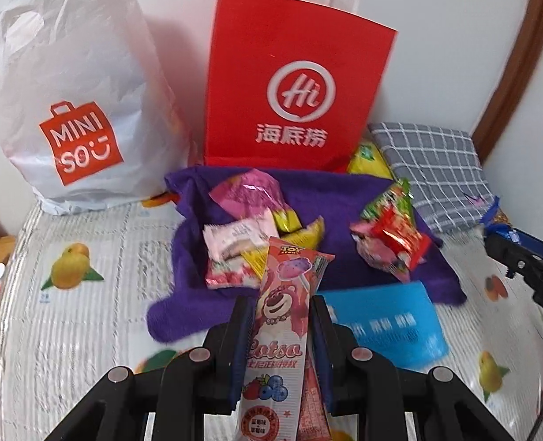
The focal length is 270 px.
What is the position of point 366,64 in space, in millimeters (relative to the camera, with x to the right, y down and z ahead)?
(121, -203, 293)

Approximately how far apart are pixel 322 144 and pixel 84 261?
0.349 m

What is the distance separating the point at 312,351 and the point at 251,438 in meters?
0.041

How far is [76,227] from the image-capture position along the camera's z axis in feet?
0.959

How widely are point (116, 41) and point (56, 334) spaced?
0.955ft

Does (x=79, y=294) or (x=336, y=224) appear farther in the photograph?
(x=336, y=224)

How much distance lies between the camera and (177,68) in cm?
34.3

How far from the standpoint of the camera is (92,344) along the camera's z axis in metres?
0.200

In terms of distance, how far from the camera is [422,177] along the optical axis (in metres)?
0.441

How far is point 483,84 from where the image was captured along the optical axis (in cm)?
45.7

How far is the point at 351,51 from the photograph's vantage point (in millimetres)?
278

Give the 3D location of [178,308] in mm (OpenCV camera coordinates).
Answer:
(-80, 75, 216)

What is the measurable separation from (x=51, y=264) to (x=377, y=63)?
1.582 ft

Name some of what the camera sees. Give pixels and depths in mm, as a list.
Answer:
- red paper bag (297,91): 308 mm
- white Miniso plastic bag (72,104): 205 mm
- blue tissue pack (390,325): 208 mm
- pink Lotso lollipop packet (279,351): 93 mm
- fruit-print tablecloth (76,325): 209 mm
- purple cloth (328,197): 411 mm

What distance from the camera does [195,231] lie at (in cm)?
28.6

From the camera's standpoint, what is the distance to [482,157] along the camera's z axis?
0.578 m

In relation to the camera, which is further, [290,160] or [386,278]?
[290,160]

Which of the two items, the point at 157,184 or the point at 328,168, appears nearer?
the point at 157,184
